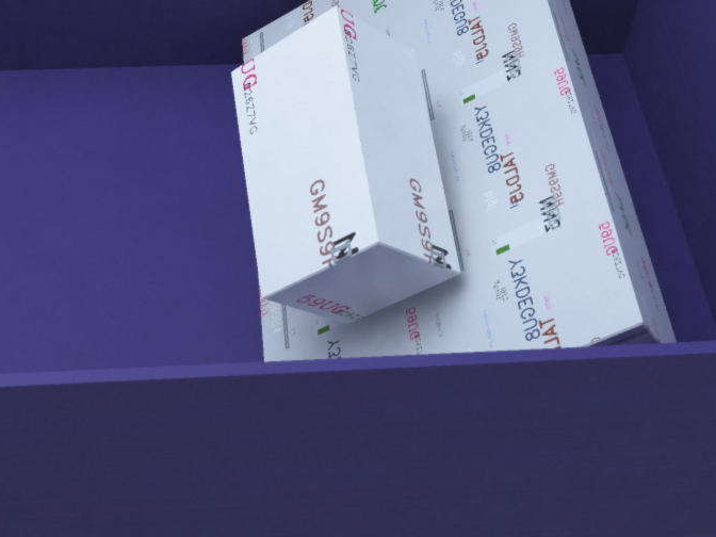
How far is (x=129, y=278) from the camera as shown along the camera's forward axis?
2.412 feet

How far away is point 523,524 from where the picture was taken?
1.823 feet

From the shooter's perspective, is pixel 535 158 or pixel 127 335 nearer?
pixel 535 158

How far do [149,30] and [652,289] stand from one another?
0.393 meters

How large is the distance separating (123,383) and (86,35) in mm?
439

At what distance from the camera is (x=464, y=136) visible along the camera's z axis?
0.655m

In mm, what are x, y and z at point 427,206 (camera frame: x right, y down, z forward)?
(33, -29, 596)

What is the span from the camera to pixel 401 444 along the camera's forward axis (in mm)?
490

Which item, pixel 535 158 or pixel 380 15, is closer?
pixel 535 158

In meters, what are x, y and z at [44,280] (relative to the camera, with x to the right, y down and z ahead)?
(-0.183, 0.007, 0.730)

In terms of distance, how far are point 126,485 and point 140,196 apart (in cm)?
31.3

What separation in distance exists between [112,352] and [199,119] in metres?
0.188

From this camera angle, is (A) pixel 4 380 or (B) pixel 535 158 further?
(B) pixel 535 158

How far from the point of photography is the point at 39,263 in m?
0.738

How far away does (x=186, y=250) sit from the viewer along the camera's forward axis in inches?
29.55

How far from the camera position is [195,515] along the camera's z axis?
0.519 m

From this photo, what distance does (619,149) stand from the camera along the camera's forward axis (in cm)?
82.6
